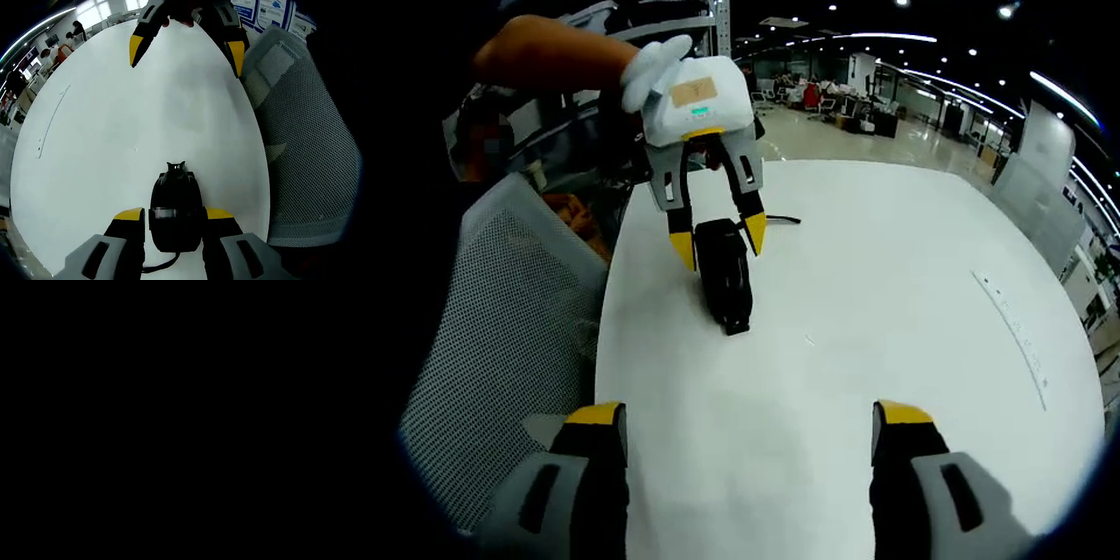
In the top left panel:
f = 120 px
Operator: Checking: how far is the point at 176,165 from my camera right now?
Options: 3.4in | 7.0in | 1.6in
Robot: 7.0in
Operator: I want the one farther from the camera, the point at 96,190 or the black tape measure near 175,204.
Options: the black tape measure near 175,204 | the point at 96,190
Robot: the point at 96,190
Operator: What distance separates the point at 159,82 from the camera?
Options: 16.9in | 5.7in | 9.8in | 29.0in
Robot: 9.8in
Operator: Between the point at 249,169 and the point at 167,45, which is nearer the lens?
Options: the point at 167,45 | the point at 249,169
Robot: the point at 249,169
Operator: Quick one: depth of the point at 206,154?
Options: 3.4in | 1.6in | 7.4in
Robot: 7.4in
